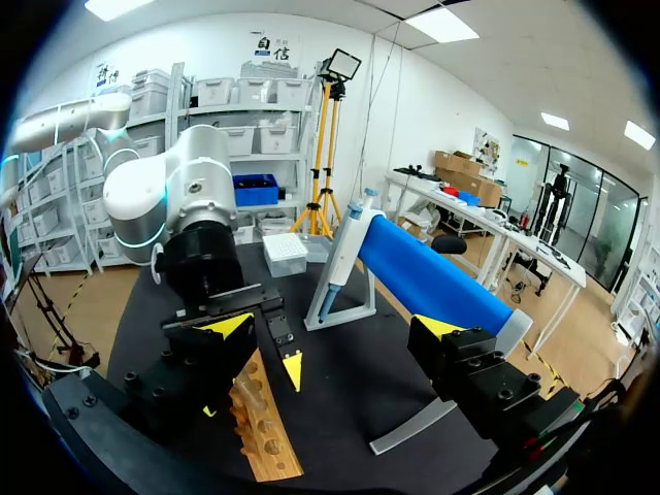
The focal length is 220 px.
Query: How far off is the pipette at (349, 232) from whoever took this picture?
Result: Somewhere near 288 mm.
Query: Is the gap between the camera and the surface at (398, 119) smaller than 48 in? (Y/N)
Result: N
